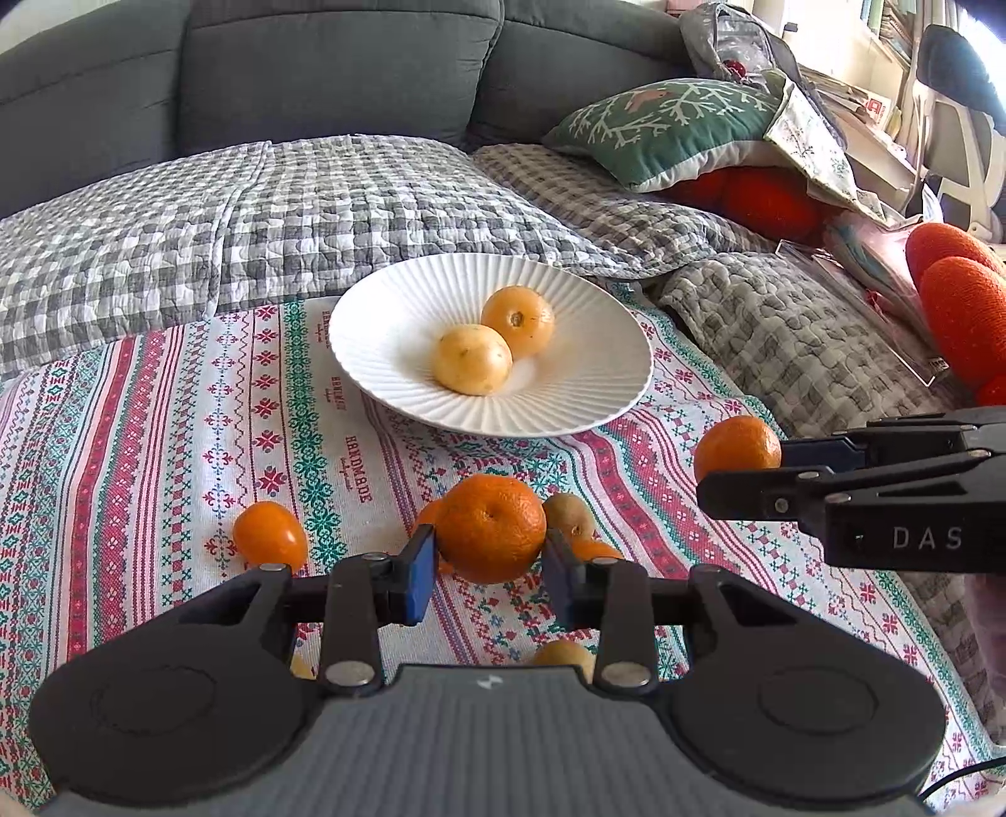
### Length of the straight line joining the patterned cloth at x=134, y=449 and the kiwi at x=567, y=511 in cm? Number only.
26.3

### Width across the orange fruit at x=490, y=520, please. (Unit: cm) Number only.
3.3

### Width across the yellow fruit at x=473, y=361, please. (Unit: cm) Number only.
4.8

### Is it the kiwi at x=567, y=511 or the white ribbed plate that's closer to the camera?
kiwi

